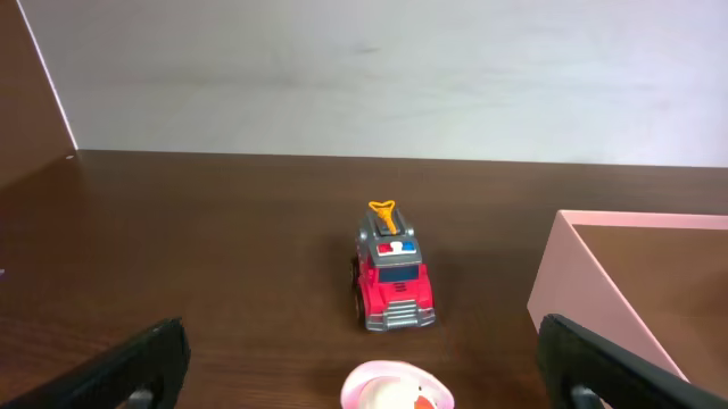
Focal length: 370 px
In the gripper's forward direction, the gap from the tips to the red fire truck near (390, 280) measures 170 mm.
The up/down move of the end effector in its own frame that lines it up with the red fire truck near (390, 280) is 113 mm down.
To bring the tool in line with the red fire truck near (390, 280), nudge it right.
